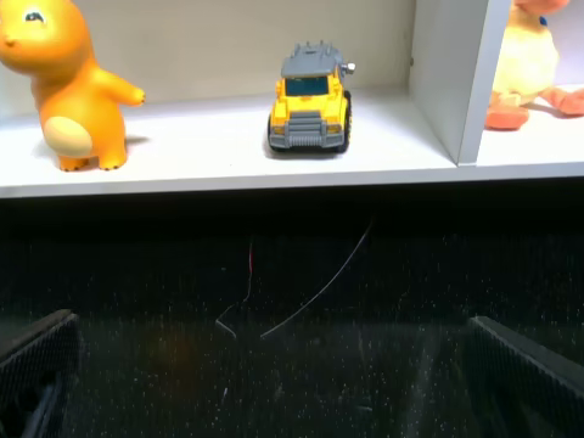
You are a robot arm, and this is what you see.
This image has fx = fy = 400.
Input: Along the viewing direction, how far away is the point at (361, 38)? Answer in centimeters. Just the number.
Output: 42.4
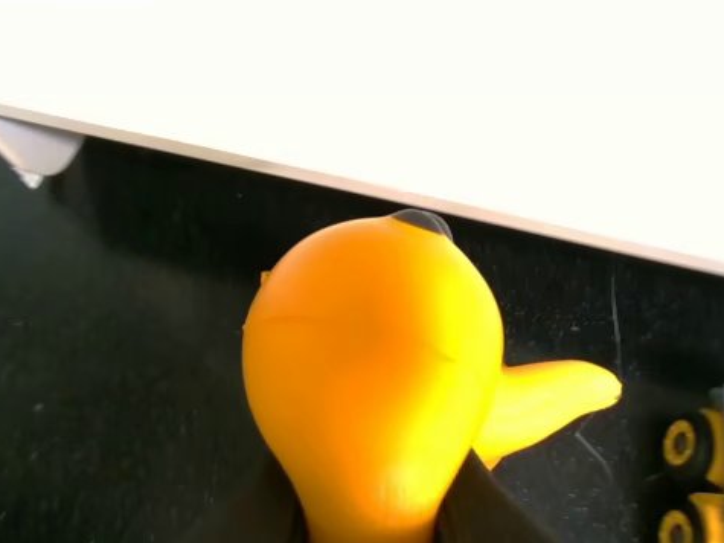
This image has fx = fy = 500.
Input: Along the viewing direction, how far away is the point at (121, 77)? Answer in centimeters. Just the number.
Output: 25.2
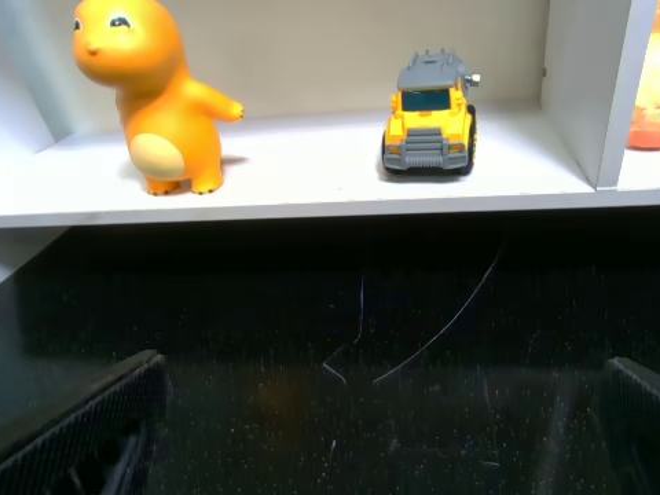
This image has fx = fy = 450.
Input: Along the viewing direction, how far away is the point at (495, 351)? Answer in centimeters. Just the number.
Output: 29.7
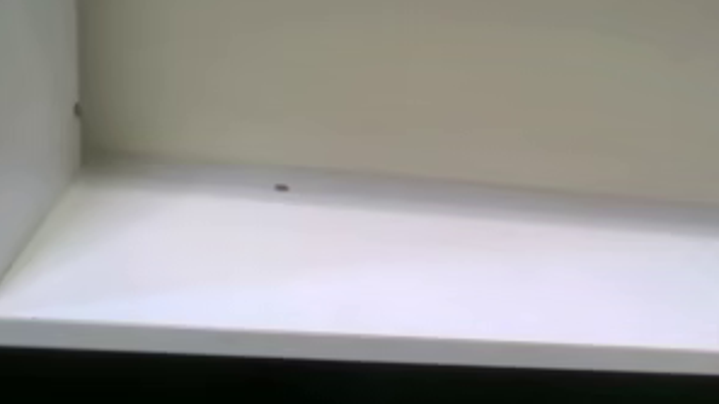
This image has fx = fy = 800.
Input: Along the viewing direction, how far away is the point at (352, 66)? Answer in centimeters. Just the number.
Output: 47.4
